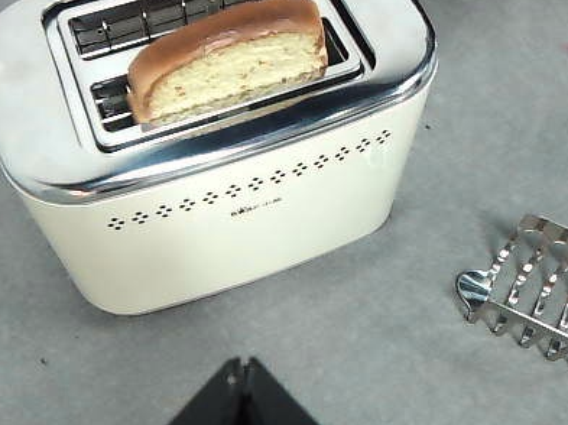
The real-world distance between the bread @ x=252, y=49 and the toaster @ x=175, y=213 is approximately 10 centimetres.
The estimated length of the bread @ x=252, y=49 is 10 centimetres.
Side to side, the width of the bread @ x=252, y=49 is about 4 centimetres.
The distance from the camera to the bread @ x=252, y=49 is 32 centimetres.
